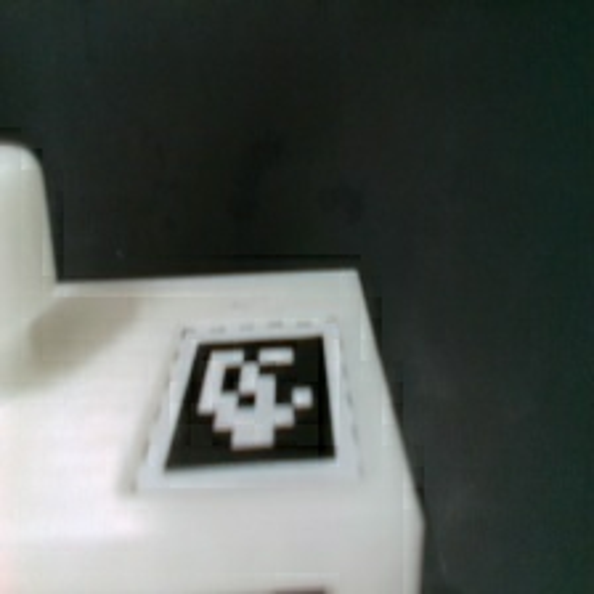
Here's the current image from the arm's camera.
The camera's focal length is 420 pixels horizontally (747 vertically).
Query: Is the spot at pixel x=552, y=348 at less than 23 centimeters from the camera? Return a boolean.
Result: true
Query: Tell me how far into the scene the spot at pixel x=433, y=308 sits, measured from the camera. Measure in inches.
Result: Around 5.8 inches.
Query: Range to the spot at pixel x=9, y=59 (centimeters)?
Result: Approximately 12.9 centimeters.
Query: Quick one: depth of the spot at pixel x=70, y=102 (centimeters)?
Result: Close to 13.2 centimeters.
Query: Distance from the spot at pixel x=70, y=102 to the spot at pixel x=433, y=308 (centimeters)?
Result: About 12.6 centimeters.
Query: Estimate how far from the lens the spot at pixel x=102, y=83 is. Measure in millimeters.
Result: The depth is 131 millimeters.
